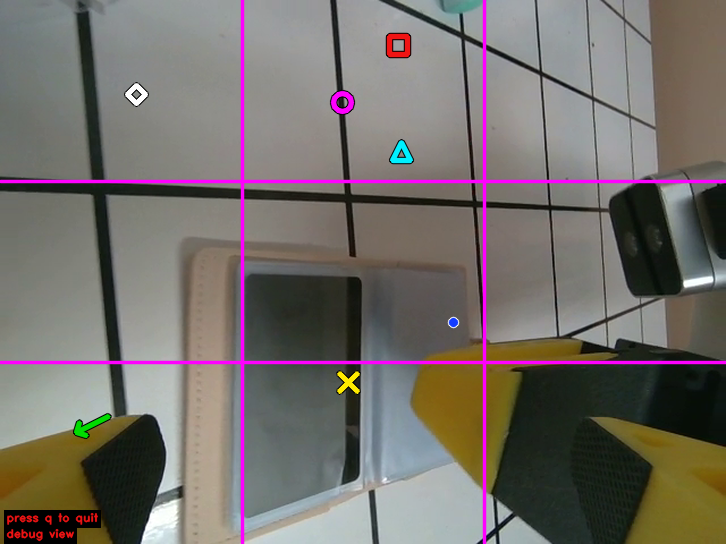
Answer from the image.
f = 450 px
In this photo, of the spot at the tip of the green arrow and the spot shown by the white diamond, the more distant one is the spot shown by the white diamond.
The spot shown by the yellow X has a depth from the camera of 0.188 metres.
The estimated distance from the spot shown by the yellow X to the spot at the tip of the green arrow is 0.117 metres.
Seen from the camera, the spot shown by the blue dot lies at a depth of 0.242 metres.
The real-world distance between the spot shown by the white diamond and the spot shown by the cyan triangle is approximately 0.124 metres.
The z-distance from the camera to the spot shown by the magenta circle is 0.200 metres.
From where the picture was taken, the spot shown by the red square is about 0.226 metres away.
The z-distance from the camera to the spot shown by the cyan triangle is 0.225 metres.
